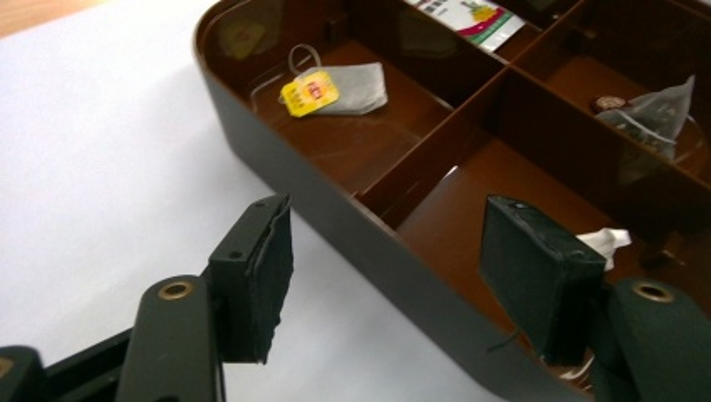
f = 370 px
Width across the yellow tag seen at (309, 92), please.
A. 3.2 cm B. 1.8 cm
A. 3.2 cm
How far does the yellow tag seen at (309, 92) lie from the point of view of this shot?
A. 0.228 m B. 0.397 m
A. 0.228 m
